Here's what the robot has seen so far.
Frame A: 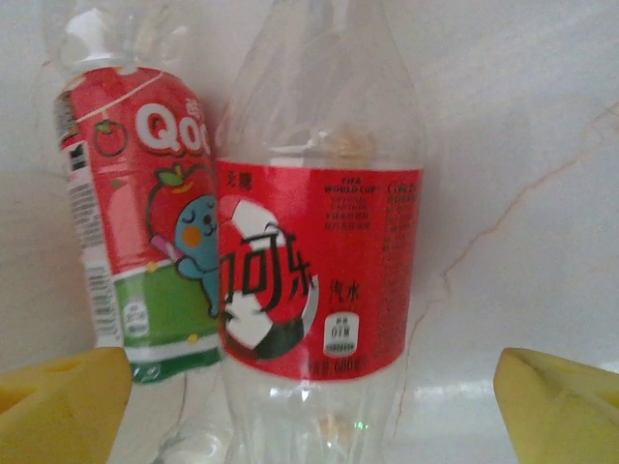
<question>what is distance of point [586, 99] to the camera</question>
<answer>12.7 cm</answer>
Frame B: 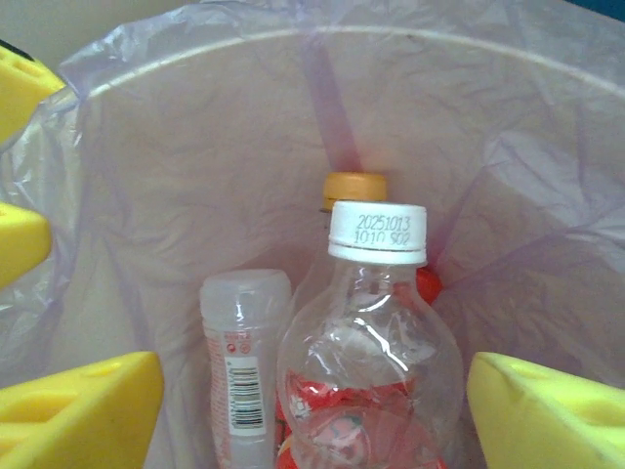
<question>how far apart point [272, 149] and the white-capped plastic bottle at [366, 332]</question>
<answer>9.0 cm</answer>
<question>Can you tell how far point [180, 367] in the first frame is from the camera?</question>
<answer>14.8 cm</answer>
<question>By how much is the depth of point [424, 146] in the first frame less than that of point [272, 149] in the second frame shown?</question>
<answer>2.4 cm</answer>
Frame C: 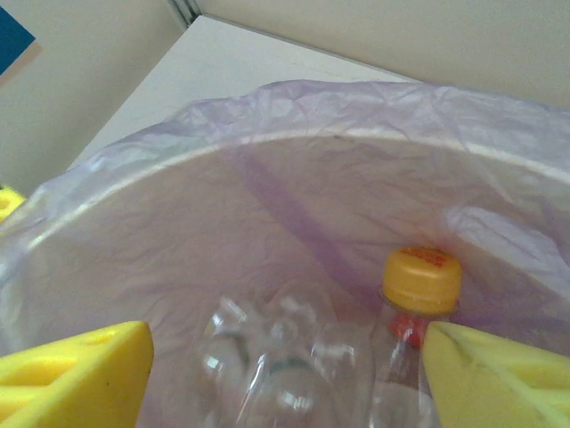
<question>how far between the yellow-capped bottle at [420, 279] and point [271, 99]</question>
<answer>8.6 cm</answer>
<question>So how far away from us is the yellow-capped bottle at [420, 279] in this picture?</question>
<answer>13.3 cm</answer>
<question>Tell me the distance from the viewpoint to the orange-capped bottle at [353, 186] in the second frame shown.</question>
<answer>17.4 cm</answer>
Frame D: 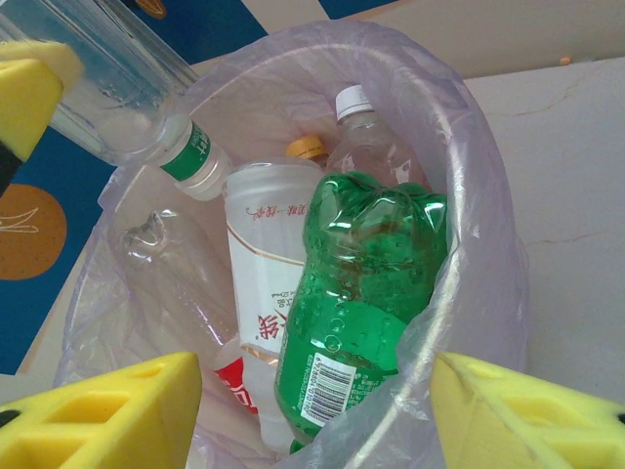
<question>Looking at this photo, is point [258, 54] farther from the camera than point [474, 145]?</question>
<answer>yes</answer>
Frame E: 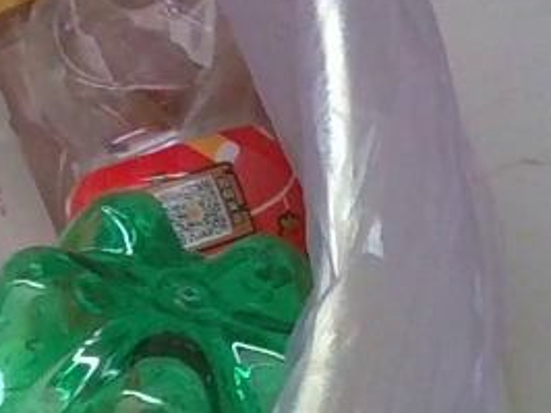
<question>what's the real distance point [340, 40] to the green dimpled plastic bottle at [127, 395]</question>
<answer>5.8 cm</answer>
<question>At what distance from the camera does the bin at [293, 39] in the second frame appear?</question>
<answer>13.3 cm</answer>
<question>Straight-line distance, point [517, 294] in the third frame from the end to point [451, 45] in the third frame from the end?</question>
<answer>37.1 cm</answer>
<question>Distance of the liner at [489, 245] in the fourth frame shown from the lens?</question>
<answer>12.0 cm</answer>
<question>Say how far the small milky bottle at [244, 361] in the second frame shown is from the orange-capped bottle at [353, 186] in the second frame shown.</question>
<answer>12.0 cm</answer>
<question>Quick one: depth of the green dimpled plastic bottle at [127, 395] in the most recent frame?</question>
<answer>11.5 cm</answer>
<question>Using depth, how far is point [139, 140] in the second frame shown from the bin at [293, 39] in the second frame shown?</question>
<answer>6.9 cm</answer>
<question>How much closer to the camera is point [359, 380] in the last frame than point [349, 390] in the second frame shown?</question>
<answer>4.7 cm</answer>
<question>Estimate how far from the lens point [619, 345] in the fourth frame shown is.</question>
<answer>31.9 cm</answer>
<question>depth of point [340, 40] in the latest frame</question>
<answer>11.5 cm</answer>
